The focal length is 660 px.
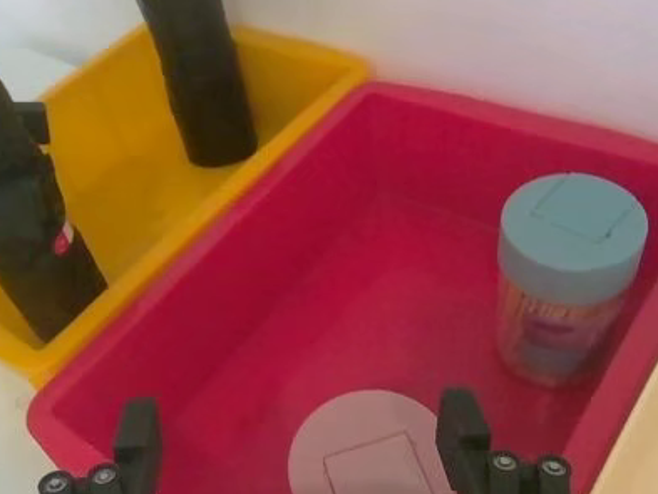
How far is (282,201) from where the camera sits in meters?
0.31

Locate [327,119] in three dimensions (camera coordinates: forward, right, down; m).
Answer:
(0.335, -0.001, -0.063)

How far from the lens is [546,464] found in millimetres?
148

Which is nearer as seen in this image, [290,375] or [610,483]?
[610,483]

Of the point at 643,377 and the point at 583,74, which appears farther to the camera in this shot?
the point at 583,74

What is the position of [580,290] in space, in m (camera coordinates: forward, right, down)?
(0.235, 0.086, 0.015)

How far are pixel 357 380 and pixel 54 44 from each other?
442mm

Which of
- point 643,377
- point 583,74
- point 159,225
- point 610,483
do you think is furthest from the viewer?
point 159,225

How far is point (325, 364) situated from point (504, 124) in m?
0.14

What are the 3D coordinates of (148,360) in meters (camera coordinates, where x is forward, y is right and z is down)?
(0.269, -0.076, 0.048)

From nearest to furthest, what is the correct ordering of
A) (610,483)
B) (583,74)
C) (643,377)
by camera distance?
1. (643,377)
2. (610,483)
3. (583,74)

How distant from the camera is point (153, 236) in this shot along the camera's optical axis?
0.39m

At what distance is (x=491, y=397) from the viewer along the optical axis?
289 mm

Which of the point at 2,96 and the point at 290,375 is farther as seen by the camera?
the point at 290,375

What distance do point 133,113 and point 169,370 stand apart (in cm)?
21.6

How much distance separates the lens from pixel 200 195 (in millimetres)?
408

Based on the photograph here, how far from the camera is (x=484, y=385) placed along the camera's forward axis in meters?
0.29

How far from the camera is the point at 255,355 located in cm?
32.0

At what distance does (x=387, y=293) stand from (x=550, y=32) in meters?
0.14

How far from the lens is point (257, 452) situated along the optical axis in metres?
0.29

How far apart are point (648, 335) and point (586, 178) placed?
0.07 metres

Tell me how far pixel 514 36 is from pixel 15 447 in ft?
1.00

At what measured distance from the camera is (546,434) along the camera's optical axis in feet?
0.90
